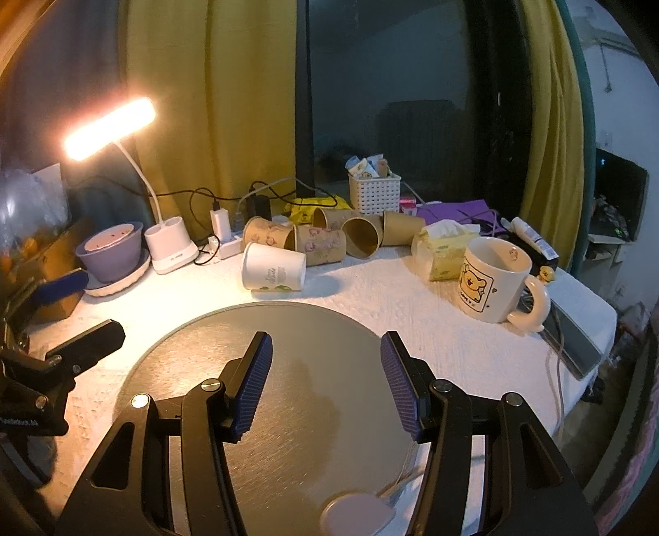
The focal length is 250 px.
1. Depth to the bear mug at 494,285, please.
~9.9 in
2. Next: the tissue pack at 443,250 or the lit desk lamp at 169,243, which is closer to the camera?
the tissue pack
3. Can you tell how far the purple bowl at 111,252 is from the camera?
~13.1 in
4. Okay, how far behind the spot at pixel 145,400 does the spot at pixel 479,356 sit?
~7.0 in
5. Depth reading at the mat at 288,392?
~8.6 in
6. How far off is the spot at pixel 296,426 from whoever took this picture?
~7.4 in
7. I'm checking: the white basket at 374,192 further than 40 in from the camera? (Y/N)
N
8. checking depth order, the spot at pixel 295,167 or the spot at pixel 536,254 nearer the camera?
the spot at pixel 536,254
